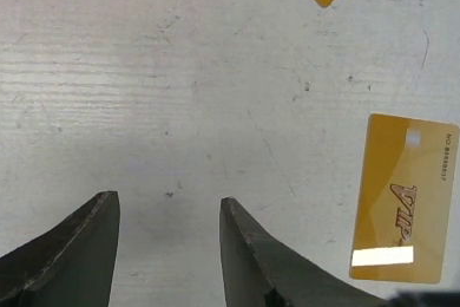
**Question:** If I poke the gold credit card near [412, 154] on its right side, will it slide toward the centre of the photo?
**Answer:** Yes.

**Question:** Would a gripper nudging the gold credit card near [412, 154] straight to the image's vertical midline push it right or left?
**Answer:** Left.

